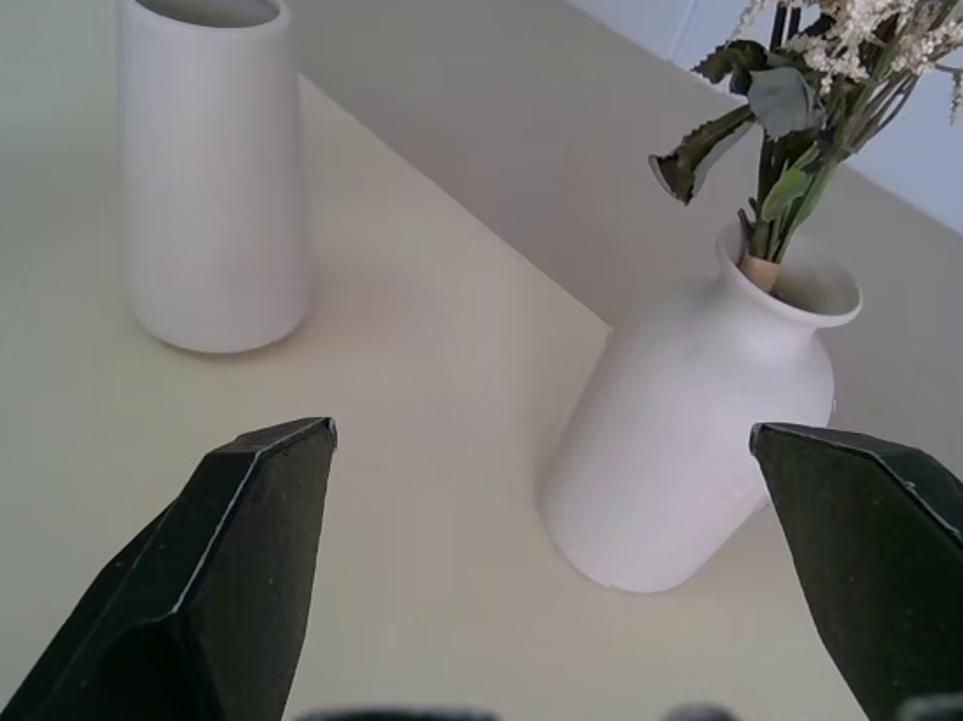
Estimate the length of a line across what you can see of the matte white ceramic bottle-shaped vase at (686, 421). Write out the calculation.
Actual size ≈ 14.8 cm
Edge pixels: (575, 564), (818, 252)
Apparent size = √((818 − 575)² + (564 − 252)²) = 395 px
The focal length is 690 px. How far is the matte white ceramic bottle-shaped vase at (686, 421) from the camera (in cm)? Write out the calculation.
Distance from the camera = focal length × actual size / apparent size = 690 × 14.8 / 395 = 25.9 cm
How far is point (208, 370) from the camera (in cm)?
30.3
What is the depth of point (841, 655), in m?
0.082
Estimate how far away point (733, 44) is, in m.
0.170
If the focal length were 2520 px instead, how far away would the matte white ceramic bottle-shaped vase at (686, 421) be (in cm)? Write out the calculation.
Distance from the camera = focal length × actual size / apparent size = 2520 × 14.8 / 395 = 94.4 cm
